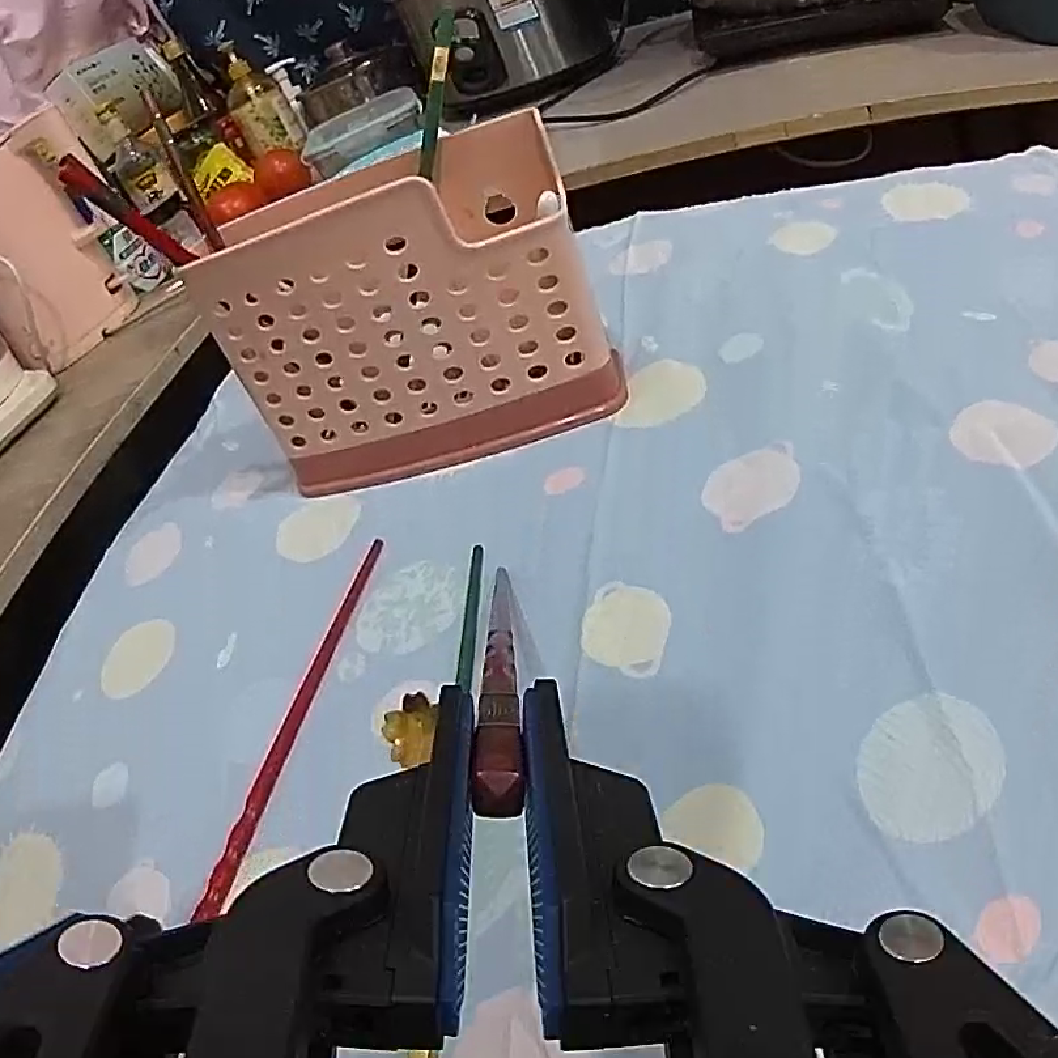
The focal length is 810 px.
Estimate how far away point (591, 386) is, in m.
0.40
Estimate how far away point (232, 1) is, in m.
1.11
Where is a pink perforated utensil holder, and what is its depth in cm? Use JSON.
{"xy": [404, 326], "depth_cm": 36.9}
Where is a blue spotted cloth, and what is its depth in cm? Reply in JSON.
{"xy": [971, 573], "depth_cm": 24.8}
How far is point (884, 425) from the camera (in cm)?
31.7
